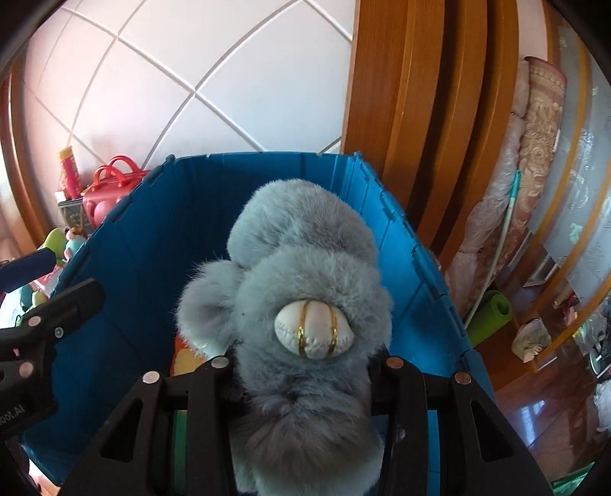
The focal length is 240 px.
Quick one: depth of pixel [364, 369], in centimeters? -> 7.5 centimeters
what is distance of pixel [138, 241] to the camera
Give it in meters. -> 0.296 meters
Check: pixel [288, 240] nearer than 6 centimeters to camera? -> no
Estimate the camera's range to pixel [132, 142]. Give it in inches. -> 22.2 inches
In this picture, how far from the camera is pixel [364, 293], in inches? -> 3.1 inches
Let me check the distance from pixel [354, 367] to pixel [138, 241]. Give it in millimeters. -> 359 millimeters
